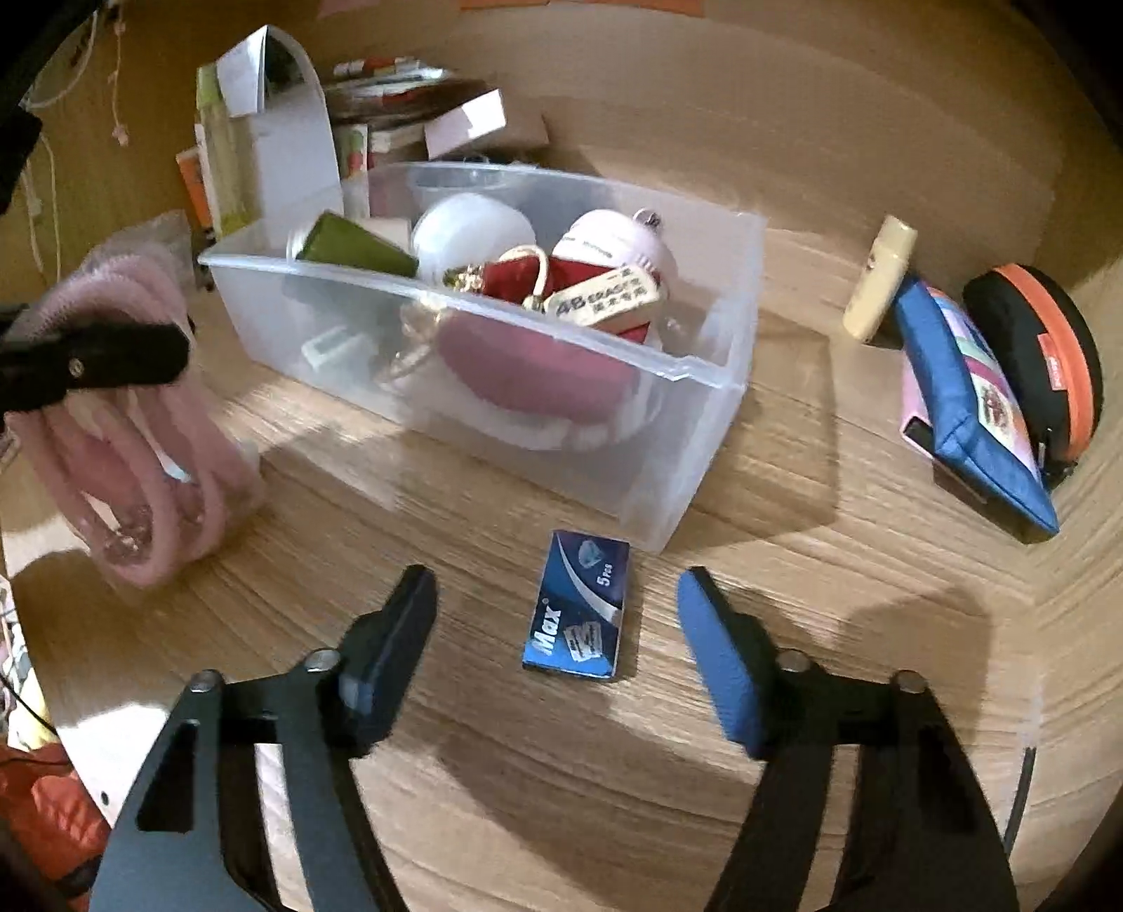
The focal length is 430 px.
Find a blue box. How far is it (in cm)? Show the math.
Pixel: (579, 612)
Edge pixels: (538, 597), (622, 611)
Size in pixels = sqrt((622 - 538)**2 + (611 - 597)**2) = 85 px
Actual size ~ 2.6 cm
Distance from the camera = focal length * actual size / size in pixels = 430 * 2.6 / 85 = 13.2 cm
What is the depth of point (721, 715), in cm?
7.7
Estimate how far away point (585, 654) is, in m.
0.118
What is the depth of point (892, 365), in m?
0.247
